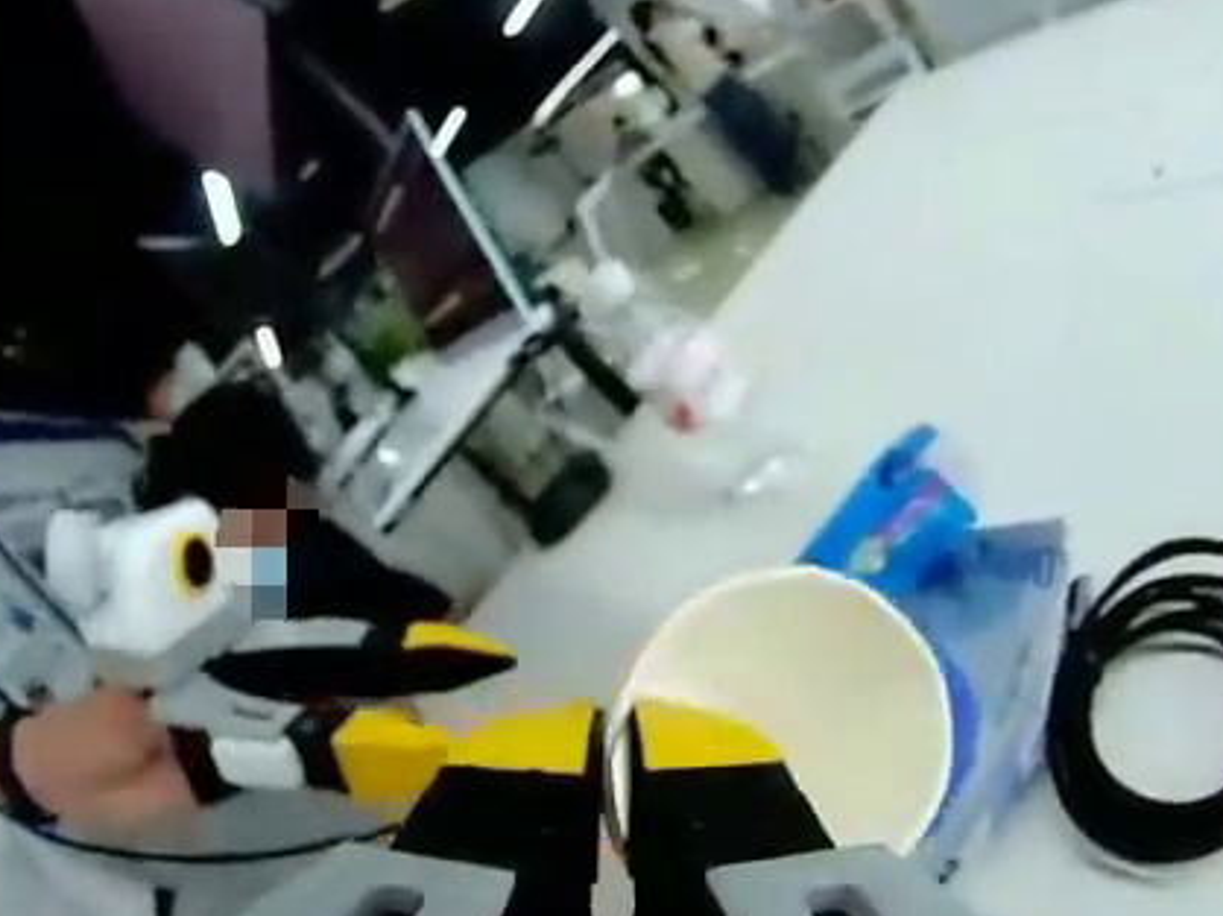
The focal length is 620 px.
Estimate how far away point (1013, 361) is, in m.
0.299
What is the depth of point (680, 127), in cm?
384.8
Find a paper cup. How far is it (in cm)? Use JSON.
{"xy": [794, 651], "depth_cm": 11.1}
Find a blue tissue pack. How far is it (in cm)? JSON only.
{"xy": [984, 586], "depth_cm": 20.5}
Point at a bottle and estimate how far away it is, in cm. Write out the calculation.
Pixel: (659, 343)
Edges: (646, 402), (718, 346)
Size in pixels = √((718 - 646)² + (402 - 346)²) = 91 px
Physical size ≈ 5.5 cm
Depth = focal length · physical size / size in pixels = 620 · 5.5 / 91 = 37.5 cm
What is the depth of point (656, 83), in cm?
395.1
